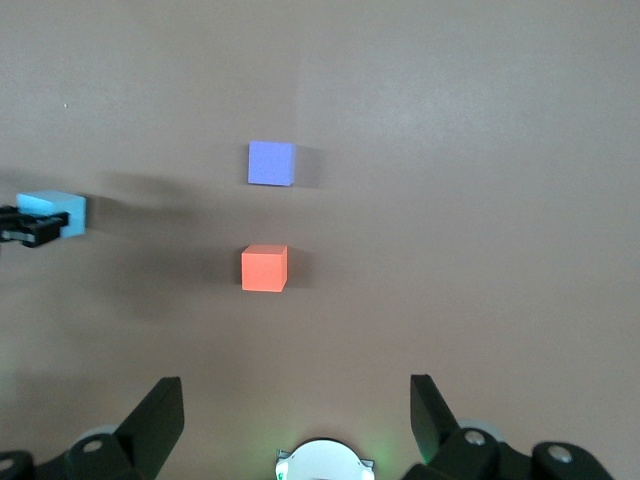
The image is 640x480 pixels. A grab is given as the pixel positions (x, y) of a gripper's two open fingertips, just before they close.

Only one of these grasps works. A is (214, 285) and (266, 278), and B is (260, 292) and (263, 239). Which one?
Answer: B

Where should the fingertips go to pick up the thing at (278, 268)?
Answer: [[239, 269], [293, 266]]

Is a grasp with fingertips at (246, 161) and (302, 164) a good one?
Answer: Yes

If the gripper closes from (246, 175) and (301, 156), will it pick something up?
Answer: Yes

